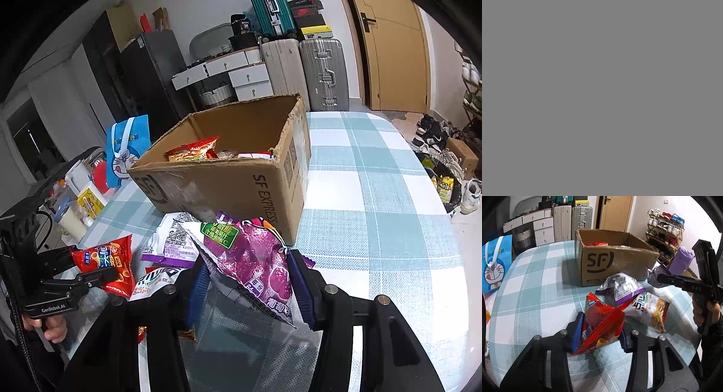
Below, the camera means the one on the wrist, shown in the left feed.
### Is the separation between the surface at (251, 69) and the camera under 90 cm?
No.

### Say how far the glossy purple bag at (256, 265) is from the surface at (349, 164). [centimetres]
~22.5 cm.

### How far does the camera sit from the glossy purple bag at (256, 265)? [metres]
~0.099 m.

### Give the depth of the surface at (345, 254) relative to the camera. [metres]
~0.157 m.

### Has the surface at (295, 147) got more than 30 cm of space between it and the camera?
No.

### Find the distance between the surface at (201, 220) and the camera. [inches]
~8.2 in.

